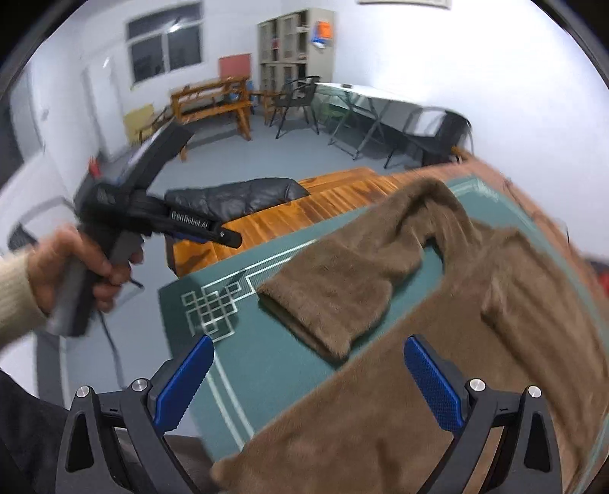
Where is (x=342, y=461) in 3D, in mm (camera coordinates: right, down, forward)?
(28, 153, 140)

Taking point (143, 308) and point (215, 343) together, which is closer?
point (215, 343)

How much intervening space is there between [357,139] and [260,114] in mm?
1703

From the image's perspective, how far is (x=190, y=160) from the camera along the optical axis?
2.099 metres

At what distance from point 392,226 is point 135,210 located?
0.916 ft

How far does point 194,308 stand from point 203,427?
0.128 metres

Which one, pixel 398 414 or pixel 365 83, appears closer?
pixel 398 414

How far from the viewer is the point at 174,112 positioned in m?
2.061

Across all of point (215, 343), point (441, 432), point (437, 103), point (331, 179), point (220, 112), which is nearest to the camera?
point (441, 432)

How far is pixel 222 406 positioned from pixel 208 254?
193 mm

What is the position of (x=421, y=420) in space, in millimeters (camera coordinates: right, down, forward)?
(99, 133, 158)

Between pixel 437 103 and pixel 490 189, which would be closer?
pixel 490 189

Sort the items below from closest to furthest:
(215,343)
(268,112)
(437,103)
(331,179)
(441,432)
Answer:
(441,432) → (215,343) → (331,179) → (437,103) → (268,112)

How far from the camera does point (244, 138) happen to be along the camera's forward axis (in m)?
2.400

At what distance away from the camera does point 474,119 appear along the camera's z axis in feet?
4.312

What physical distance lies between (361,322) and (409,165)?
2.366 meters

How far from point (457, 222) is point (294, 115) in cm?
327.0

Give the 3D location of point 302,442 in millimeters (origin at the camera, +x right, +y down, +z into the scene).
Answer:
(-5, 138, 150)

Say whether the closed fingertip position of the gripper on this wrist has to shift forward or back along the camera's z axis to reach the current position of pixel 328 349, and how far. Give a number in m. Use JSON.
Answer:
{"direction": "forward", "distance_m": 0.080}

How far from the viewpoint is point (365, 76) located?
2.009 m

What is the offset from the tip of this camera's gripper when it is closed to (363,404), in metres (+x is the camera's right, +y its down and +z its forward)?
(0.046, 0.077, 0.041)

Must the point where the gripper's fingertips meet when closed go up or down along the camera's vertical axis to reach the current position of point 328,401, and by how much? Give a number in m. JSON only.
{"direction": "down", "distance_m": 0.072}

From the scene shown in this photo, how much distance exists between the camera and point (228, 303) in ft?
0.795

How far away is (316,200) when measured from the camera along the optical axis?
0.367m

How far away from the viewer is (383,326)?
228mm

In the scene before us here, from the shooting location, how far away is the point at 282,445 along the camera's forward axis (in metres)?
0.147

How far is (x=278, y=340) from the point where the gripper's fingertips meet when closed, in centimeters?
10.0
